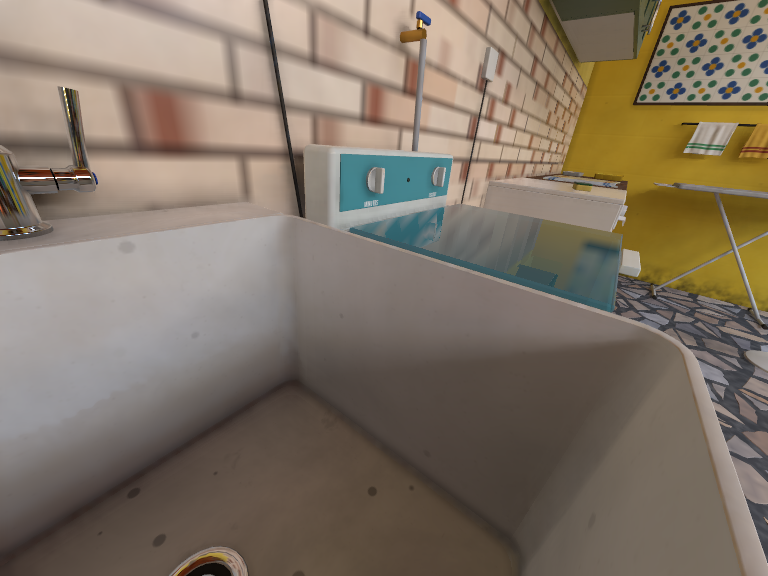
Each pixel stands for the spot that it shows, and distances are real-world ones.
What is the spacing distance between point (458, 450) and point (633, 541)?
0.762ft

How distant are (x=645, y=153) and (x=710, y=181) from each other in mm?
506

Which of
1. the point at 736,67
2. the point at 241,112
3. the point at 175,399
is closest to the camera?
the point at 175,399

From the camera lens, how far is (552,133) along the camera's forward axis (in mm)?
2178

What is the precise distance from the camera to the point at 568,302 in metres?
0.26

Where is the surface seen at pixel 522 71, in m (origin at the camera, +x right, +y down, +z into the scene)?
(0.628, -0.982, 1.356)

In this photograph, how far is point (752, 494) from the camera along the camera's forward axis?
1019 millimetres

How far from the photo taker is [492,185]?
4.782 ft

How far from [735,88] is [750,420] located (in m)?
2.39

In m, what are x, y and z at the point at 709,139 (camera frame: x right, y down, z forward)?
(2.471, -1.127, 2.269)

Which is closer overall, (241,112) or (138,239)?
(138,239)

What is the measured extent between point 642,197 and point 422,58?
117.15 inches

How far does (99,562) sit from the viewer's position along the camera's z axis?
31.6 cm

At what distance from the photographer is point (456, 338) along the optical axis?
13.27 inches

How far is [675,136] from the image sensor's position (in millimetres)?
2428

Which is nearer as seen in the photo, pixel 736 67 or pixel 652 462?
pixel 652 462

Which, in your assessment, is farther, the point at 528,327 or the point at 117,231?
the point at 117,231

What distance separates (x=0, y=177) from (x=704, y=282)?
388.0 centimetres

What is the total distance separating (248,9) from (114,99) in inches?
9.37

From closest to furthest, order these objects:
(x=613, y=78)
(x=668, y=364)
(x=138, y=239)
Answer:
1. (x=668, y=364)
2. (x=138, y=239)
3. (x=613, y=78)

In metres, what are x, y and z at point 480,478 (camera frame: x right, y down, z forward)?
(0.118, 0.233, 0.366)

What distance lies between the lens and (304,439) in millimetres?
463

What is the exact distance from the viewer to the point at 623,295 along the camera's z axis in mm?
2482
